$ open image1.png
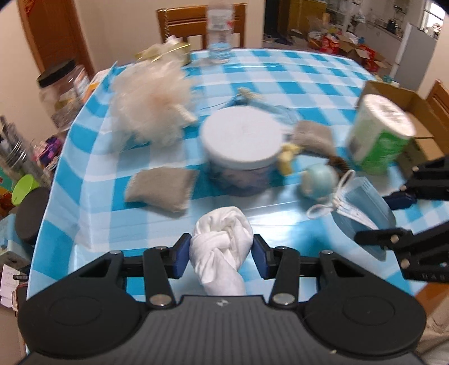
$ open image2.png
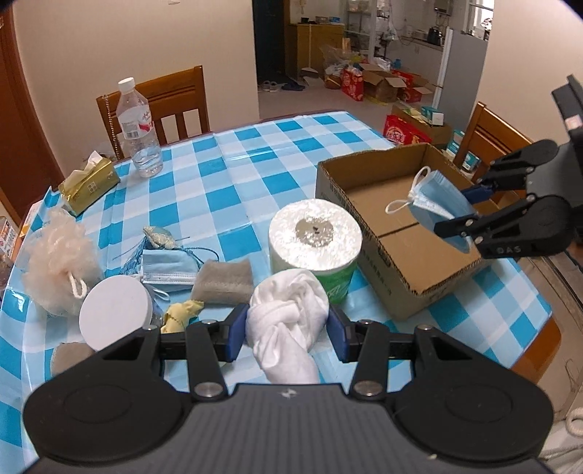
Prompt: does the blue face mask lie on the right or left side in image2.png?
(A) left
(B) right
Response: (B) right

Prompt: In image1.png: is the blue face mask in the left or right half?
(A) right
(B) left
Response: (A) right

